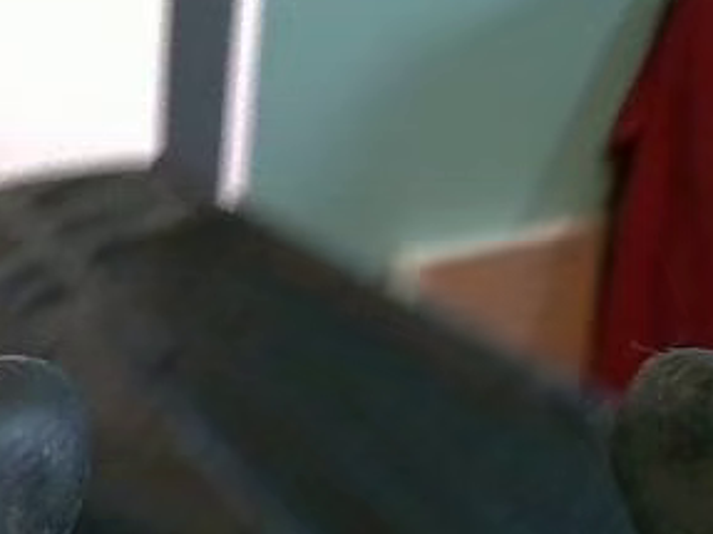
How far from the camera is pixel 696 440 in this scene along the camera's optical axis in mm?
86

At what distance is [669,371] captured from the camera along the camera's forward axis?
0.306ft

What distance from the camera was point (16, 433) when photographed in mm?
80

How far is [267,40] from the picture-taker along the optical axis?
87.4cm

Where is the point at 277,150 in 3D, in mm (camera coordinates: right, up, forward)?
(-73, 103, 911)

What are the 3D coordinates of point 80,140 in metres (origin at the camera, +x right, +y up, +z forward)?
(-0.209, 0.095, 0.756)

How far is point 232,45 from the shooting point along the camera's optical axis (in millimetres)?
840

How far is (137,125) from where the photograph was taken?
0.788 metres

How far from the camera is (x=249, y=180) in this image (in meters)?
0.902

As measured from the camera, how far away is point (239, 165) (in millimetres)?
888

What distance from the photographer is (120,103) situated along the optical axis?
0.773 metres
